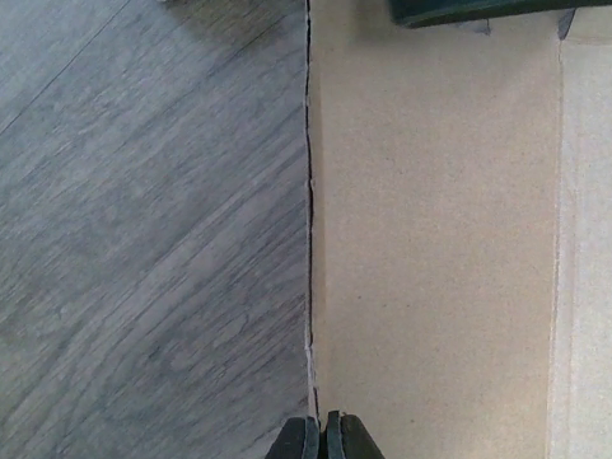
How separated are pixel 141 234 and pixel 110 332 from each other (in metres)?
0.053

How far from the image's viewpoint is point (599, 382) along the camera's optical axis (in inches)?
6.87

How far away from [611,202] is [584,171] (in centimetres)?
1.6

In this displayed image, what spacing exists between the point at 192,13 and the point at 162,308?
162 millimetres

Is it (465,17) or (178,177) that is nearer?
(465,17)

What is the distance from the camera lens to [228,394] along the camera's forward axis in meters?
0.231

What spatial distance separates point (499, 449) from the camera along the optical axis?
17.5 cm

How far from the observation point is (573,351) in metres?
0.176

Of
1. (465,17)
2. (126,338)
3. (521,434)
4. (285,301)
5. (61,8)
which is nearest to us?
(465,17)

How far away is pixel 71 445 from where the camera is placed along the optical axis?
0.824 feet

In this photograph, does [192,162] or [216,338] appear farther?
[192,162]

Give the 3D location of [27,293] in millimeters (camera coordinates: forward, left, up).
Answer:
(280, 156, -36)

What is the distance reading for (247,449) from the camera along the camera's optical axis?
223 mm

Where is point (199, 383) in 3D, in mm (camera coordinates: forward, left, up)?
(237, 51, -74)

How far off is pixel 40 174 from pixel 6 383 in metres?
0.119

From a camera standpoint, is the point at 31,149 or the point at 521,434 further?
the point at 31,149

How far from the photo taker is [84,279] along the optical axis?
270 millimetres

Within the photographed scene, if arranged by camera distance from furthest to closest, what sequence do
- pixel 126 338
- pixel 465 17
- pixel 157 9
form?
pixel 157 9, pixel 126 338, pixel 465 17

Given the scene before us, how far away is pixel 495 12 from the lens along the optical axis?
3.79 inches

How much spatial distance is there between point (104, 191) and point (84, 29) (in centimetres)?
10.4

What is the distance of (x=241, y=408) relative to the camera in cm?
22.8

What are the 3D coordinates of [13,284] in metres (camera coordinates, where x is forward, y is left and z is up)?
(0.284, 0.166, -0.031)
